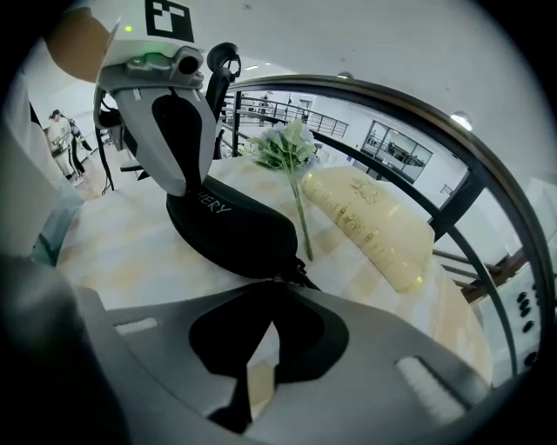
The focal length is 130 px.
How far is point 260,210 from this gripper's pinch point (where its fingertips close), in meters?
0.063

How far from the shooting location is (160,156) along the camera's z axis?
2.72 inches

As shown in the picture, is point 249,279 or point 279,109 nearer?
point 249,279

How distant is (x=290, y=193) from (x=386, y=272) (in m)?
0.184

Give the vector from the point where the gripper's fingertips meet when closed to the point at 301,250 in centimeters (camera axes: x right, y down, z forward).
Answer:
(3.6, -1.6, 4.0)

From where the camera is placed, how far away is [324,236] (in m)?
0.168

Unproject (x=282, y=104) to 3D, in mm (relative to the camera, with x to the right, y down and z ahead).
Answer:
(193, -3788, 3579)

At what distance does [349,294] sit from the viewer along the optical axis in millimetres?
117

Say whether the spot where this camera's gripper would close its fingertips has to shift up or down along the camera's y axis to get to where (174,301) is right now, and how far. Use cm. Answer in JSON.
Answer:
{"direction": "down", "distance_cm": 1.9}

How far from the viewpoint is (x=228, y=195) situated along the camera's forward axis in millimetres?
110

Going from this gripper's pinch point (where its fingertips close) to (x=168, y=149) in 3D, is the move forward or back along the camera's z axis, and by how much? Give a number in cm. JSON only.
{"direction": "back", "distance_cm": 3.3}

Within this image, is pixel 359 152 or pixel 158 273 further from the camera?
pixel 359 152

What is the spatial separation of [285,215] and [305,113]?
5.607 m

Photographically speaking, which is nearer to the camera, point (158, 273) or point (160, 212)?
point (158, 273)

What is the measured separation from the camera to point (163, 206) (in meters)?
0.153

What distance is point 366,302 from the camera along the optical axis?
0.111 metres

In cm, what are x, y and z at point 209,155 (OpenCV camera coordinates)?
(-6.1, -5.7, 10.5)

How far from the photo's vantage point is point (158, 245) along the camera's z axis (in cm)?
11.5

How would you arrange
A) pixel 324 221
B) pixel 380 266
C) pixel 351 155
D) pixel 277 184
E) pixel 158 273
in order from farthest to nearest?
1. pixel 351 155
2. pixel 277 184
3. pixel 324 221
4. pixel 380 266
5. pixel 158 273

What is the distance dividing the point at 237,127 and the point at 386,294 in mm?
1258

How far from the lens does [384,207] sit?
0.166m

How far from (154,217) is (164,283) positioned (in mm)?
96

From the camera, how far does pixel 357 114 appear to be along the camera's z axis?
392.6 cm

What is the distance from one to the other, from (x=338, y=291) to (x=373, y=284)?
2.08 inches

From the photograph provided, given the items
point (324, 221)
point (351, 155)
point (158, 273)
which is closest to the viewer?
point (158, 273)

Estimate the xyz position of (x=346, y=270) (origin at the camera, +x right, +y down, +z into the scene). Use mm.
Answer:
(82, 61, 137)

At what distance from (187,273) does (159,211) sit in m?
0.107
